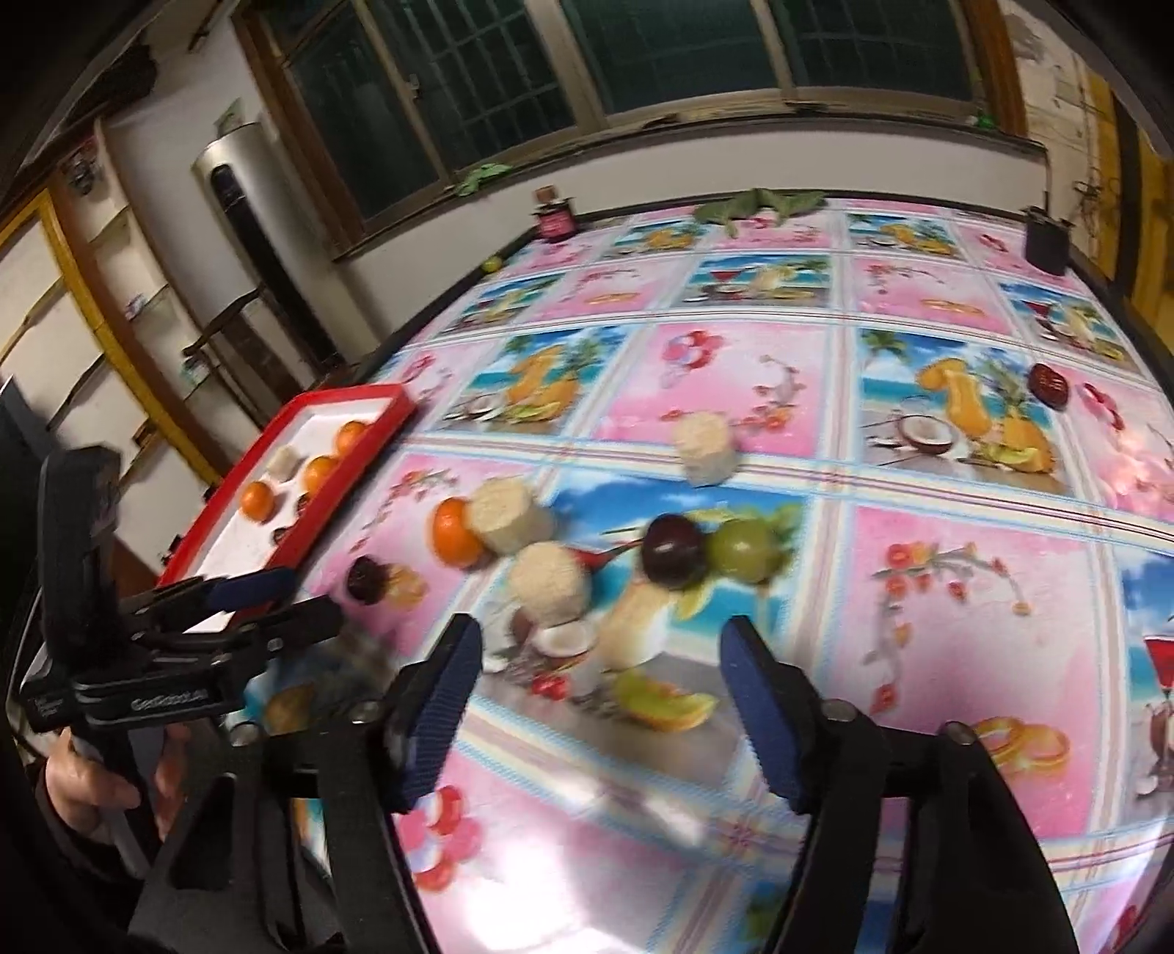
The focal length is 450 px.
Operator: Width across the plum, please.
Robot: 2.7 centimeters.
Operator: How far does the camera sit from the plum?
Robot: 16.5 centimeters.
